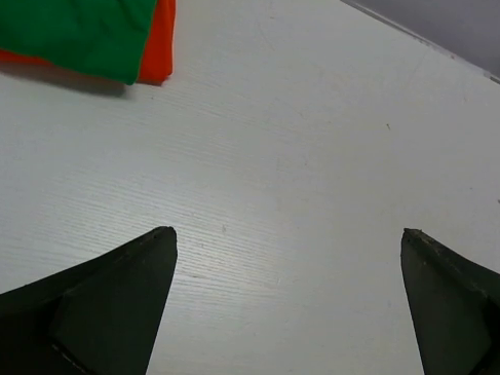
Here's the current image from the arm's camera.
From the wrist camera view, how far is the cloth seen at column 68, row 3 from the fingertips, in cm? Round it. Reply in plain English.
30 centimeters away.
